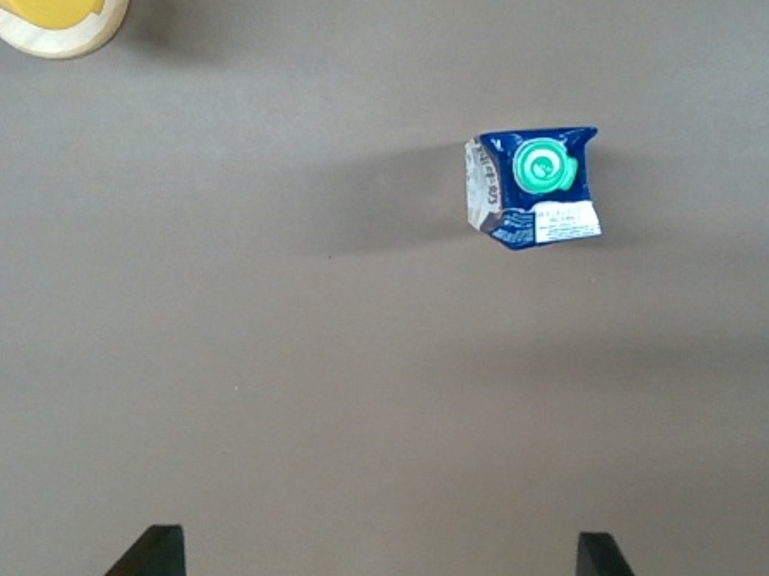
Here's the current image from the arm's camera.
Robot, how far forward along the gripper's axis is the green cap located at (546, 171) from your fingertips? 24.3 centimetres
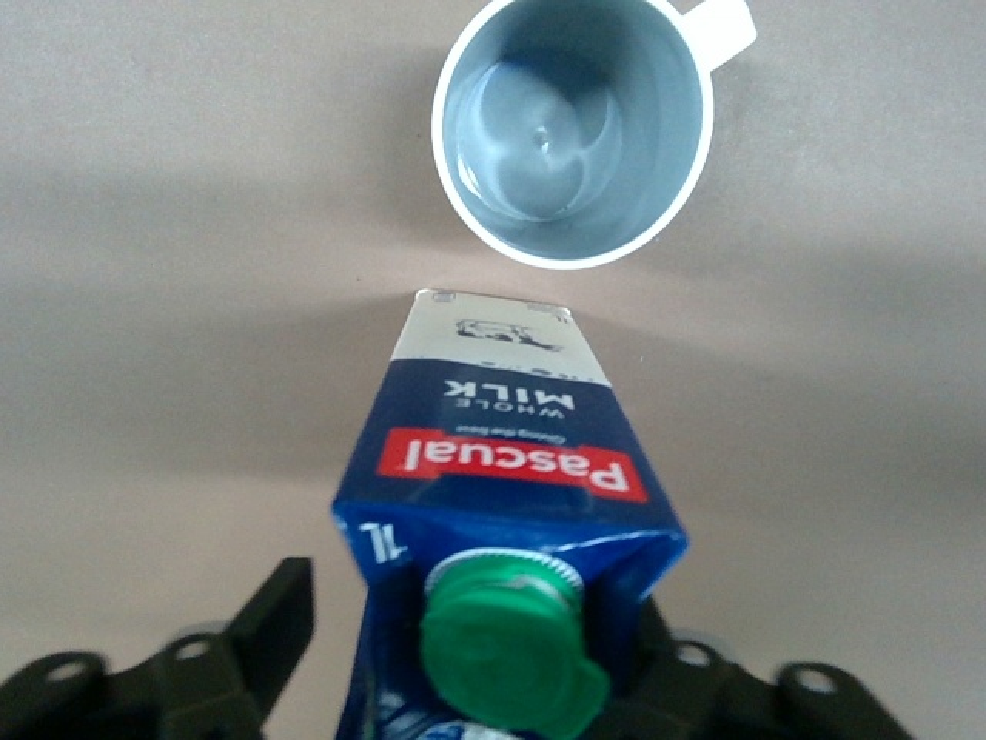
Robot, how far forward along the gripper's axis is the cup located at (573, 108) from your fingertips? 10.7 centimetres
